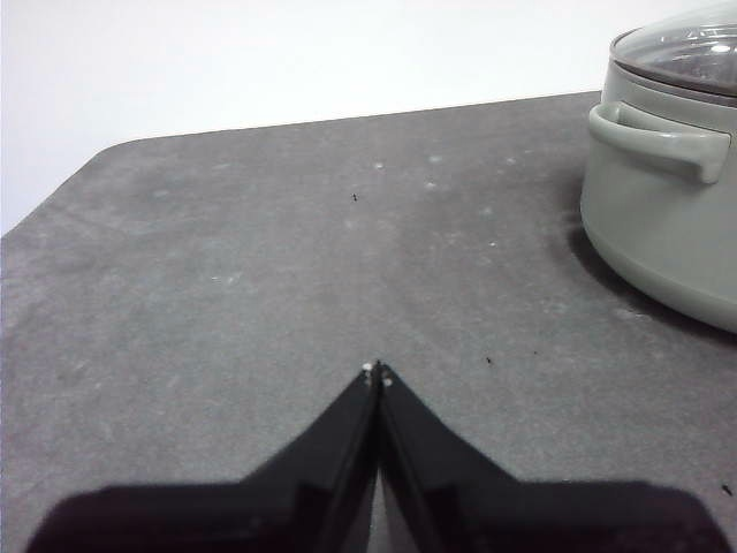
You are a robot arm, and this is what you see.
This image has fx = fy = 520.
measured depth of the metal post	No metal post in this image.
pot position in the image	column 656, row 220
closer to camera (pixel column 666, row 245 vs pixel column 397, row 487)	Pixel column 397, row 487.
